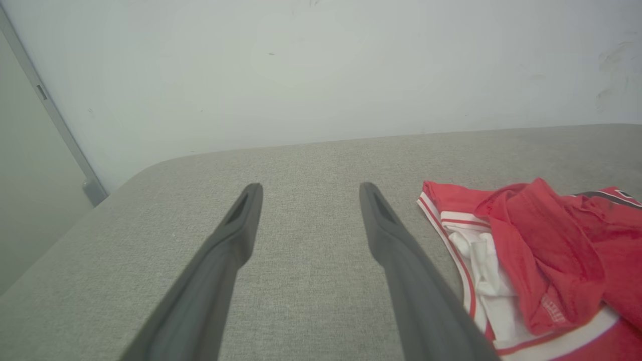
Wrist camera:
Comparing how far the garment at x=532, y=255 and the point at x=67, y=290 are from the camera, the farther is the point at x=67, y=290.
distance from the point at x=298, y=19 to the garment at x=532, y=255 is roughly 57.8 centimeters
The distance between the lens and the point at x=477, y=271 is 19.4 centimeters.
The point at x=260, y=343 lies at roughly 18.4 centimeters from the camera.
Measured in 3D, the distance from the point at x=537, y=313 to the point at x=136, y=201 is 49.0 centimeters.
The distance between the camera and the point at x=432, y=178 comes out to 33.4 centimeters.
Of the point at x=537, y=313 and the point at x=136, y=201, the one with the larger depth is the point at x=136, y=201.
The camera sees the point at x=298, y=19 at a depth of 53.7 centimeters.
